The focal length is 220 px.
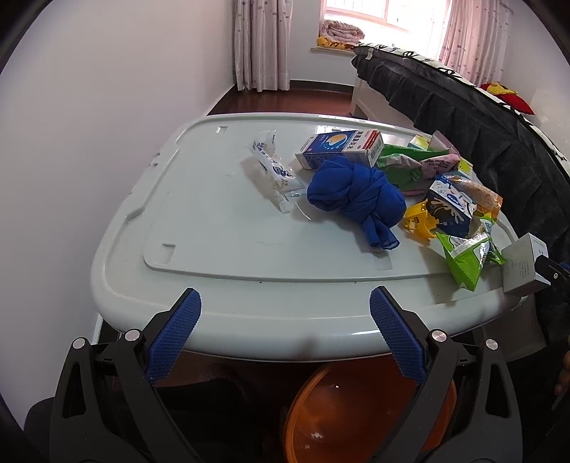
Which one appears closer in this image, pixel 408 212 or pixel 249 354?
pixel 249 354

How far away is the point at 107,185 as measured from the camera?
1.467 feet

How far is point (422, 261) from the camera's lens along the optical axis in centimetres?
21.1

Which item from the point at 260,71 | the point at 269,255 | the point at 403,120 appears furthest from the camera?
the point at 260,71

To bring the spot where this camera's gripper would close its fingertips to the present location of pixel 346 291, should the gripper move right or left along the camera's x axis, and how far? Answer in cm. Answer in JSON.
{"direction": "right", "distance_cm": 5.4}

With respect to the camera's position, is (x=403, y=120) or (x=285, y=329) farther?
(x=403, y=120)

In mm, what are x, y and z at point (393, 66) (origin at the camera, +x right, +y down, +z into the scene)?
(473, -737, 672)

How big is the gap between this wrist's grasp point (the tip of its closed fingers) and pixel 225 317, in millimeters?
70

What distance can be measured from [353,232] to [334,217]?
0.029m

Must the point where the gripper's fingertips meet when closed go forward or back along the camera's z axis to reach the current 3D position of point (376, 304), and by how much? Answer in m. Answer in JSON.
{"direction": "back", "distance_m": 0.031}

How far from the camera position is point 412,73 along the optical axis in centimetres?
56.4

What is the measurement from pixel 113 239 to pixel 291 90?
7.005 feet

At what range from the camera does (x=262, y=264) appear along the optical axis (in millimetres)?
205

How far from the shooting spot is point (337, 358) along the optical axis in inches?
6.26

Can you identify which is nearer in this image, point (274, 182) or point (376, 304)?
point (376, 304)

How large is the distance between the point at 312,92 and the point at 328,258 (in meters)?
2.119

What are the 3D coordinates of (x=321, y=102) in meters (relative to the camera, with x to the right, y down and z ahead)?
(0.291, -1.108, 1.604)

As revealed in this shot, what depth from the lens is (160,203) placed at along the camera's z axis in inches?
9.96

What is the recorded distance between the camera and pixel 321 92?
183.0cm

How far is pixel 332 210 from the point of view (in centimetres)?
23.5

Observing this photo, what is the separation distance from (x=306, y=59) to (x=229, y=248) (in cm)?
210.7

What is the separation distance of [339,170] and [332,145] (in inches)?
2.75

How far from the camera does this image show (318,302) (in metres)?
0.183

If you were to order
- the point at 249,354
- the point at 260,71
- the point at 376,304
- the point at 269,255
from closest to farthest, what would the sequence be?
the point at 376,304 < the point at 249,354 < the point at 269,255 < the point at 260,71

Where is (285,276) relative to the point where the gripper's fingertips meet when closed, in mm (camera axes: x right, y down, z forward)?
(-1, 5, 67)

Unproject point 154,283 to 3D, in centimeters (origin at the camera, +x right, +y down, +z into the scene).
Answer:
(-13.0, 5.0, 18.4)

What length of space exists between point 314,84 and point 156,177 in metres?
2.061
